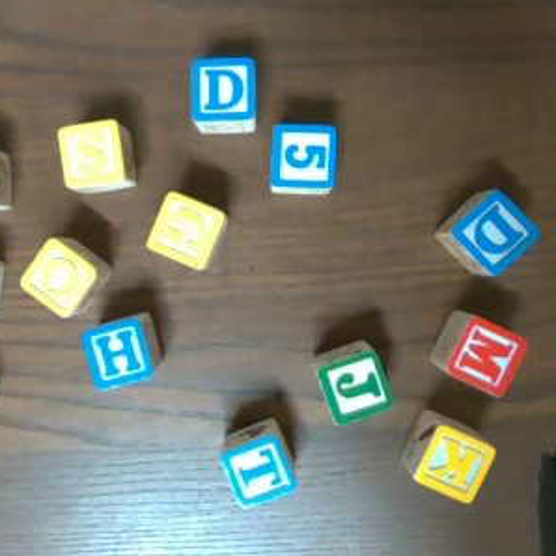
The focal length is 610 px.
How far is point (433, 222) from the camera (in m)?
0.314
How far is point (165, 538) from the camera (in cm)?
33.3
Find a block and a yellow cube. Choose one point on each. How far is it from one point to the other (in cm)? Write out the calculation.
Block: at (486, 236), depth ≈ 28.2 cm
Yellow cube: at (187, 228), depth ≈ 29.5 cm
Offset across the image ≈ 14.0 cm
Depth offset = 29.5 - 28.2 = 1.3 cm
Distance = √(offset across the image² + depth offset²) = √(14.0² + 1.3²) = 14.1 cm
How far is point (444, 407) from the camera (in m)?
0.317
